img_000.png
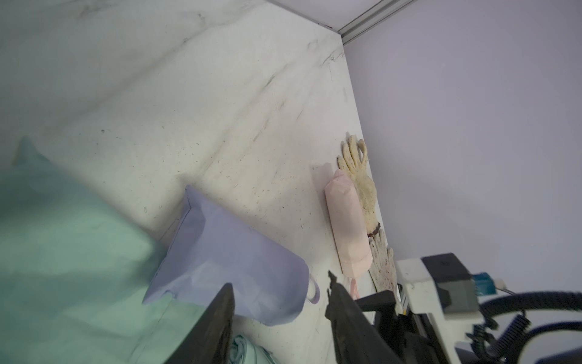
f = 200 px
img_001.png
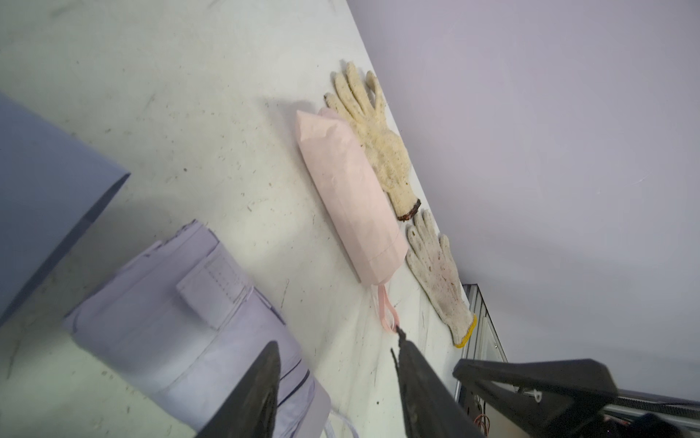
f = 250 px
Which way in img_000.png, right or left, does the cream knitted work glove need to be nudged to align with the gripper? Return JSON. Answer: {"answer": "left"}
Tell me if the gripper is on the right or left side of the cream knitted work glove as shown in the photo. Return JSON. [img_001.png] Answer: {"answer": "left"}
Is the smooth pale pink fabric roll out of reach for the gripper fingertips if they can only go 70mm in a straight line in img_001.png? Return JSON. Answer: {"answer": true}
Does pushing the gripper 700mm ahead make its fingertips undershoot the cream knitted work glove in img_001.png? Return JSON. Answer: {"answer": false}
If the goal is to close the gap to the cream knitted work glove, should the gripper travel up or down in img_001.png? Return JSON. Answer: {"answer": "up"}
